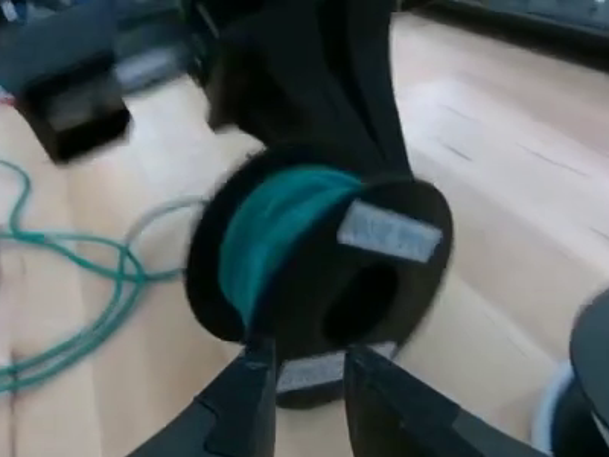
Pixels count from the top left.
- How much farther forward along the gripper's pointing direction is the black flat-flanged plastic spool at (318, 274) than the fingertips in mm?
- Around 14mm.
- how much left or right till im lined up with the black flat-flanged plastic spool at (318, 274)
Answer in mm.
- Right by 2mm.
